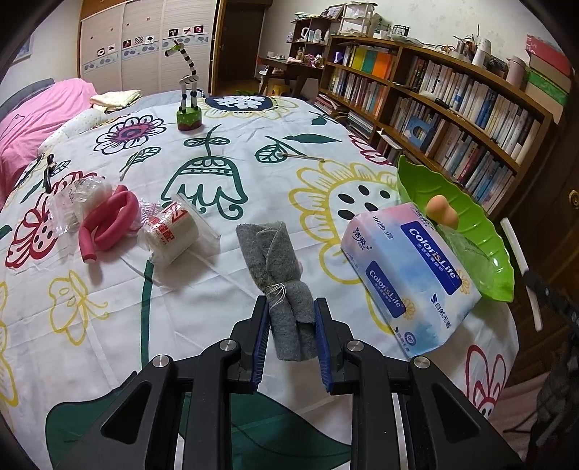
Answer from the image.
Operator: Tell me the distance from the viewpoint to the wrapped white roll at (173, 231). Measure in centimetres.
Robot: It's 15.0 cm away.
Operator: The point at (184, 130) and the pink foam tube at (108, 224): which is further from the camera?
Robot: It would be the point at (184, 130).
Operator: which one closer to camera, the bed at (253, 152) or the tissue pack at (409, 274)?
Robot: Going with the tissue pack.
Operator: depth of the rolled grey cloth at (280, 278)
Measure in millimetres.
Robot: Close to 116 mm.
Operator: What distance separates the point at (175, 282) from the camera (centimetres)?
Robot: 15.7 cm, roughly.
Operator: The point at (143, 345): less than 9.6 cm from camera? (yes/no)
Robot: no
